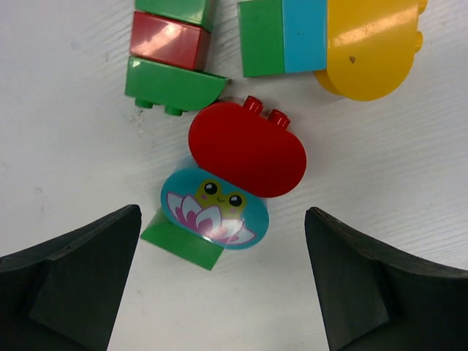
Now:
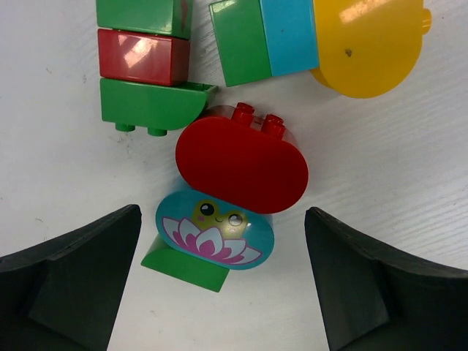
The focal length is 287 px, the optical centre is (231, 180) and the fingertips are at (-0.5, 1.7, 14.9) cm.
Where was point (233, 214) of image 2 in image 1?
[234, 195]
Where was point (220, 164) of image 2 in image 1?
[228, 146]
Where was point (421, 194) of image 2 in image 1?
[400, 197]
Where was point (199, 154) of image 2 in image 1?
[210, 136]
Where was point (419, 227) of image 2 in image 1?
[395, 227]
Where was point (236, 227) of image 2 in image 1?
[235, 207]
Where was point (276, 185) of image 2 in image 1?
[277, 171]
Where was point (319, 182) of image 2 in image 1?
[313, 177]
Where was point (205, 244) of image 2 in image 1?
[204, 222]
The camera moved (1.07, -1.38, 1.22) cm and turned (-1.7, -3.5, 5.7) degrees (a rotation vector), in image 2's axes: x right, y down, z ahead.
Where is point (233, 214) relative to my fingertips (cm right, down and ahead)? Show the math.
In image 1: (234, 195)
Lens distortion: small
Without the rotation = (234, 195) rotated by (1.7, 3.5, -5.7) degrees = (253, 185)
Parallax in y = 185 − 214 = -29 px
Pixels from centre = 185 − 180 = 5 px
Depth = (focal length × move down − pixels from centre × move ahead) / parallax = (287 × (-1.38) − 5 × 1.22) / (-29) = (-396.06 − 6.1) / (-29) = -402.16 / (-29) = 13.9 cm
Right of the camera = (x − centre x) × depth / focal length = (233 − 231) × 13.9 / 287 = 0.1 cm
Down from the camera = (y − centre y) × depth / focal length = (214 − 180) × 13.9 / 287 = 1.6 cm
From the fingertips = (right, down, depth) − fingertips = (0.1, 1.6, 13.9) − (-0.5, 1.7, 14.9) = (0.6, -0.1, -1.0) cm
Between the fingers? yes
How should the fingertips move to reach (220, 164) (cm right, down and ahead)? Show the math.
In image 1: (228, 146)
Lens distortion: small
Without the rotation = (228, 146) rotated by (1.7, 3.5, -5.7) degrees = (242, 137)
Parallax in y = 137 − 164 = -27 px
Pixels from centre = 137 − 180 = -43 px
Depth = (focal length × move down − pixels from centre × move ahead) / parallax = (287 × (-1.38) − (-43) × 1.22) / (-27) = (-396.06 − (-52.46)) / (-27) = -343.6 / (-27) = 12.7 cm
Right of the camera = (x − centre x) × depth / focal length = (220 − 231) × 12.7 / 287 = -0.5 cm
Down from the camera = (y − centre y) × depth / focal length = (164 − 180) × 12.7 / 287 = -0.7 cm
From the fingertips = (right, down, depth) − fingertips = (-0.5, -0.7, 12.7) − (-0.5, 1.7, 14.9) = (0.0, -2.4, -2.2) cm
Between the fingers? no
